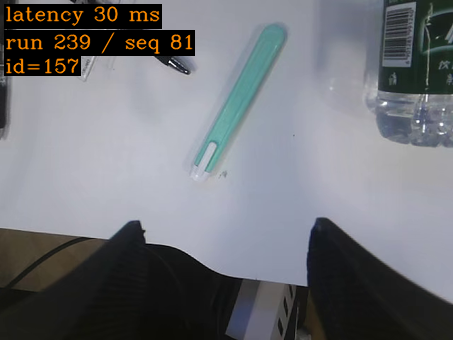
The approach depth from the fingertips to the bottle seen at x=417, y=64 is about 77 mm.
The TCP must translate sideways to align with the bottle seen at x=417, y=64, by 99 mm to the right.
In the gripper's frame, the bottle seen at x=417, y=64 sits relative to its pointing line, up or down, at 43 mm up.
